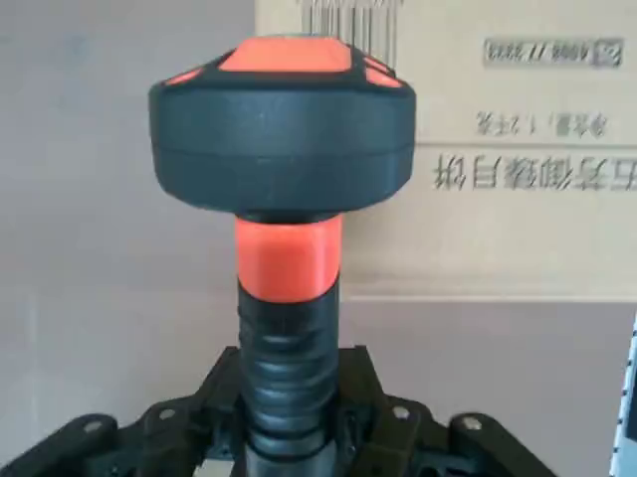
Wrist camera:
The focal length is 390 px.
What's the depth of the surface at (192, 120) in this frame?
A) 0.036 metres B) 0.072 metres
B
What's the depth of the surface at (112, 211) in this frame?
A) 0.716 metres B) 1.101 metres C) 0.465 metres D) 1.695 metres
C
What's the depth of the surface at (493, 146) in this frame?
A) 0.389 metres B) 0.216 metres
B
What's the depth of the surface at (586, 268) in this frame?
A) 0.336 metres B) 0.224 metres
B
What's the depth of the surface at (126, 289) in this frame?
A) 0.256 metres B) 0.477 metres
B
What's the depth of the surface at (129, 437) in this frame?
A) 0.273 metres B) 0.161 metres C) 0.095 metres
C
